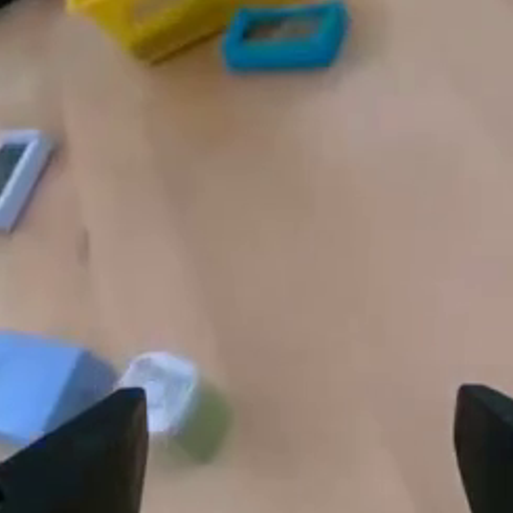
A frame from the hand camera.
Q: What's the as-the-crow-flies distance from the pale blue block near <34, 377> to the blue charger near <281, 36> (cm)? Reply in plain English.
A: Close to 21.6 cm.
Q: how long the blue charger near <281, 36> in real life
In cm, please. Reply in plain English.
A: close to 6.6 cm
